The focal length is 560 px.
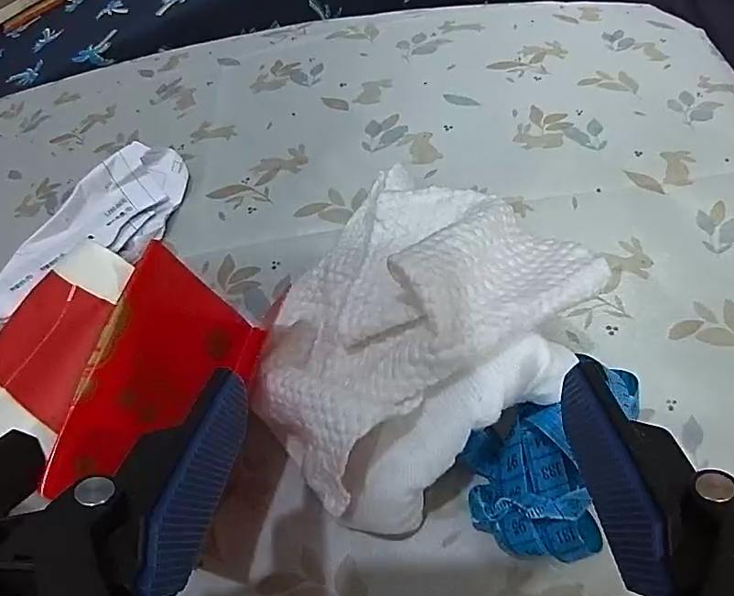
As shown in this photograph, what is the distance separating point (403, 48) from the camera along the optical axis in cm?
31.5

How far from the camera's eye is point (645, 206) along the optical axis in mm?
221

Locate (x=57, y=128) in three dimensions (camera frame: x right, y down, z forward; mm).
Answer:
(-220, -112, 343)

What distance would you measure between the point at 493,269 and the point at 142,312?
10.8cm

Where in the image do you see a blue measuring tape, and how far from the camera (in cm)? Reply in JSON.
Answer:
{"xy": [532, 489], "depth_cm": 14.5}

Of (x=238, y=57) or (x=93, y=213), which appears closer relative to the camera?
(x=93, y=213)

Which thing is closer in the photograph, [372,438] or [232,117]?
[372,438]

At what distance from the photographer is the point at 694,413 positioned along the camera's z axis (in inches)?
6.61

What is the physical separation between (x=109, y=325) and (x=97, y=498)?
9.6cm

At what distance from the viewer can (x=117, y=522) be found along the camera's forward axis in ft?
0.242

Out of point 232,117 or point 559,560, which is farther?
point 232,117

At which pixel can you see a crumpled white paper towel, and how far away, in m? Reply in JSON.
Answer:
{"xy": [449, 315], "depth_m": 0.142}

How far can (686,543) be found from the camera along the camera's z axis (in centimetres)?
6.6

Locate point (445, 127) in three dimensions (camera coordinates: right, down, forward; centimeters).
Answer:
(3.8, -8.3, 26.7)

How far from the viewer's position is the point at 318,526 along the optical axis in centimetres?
17.2

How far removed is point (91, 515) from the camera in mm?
72

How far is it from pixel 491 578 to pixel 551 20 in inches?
12.59

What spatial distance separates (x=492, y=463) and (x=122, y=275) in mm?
138

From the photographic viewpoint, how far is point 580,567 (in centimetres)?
14.9
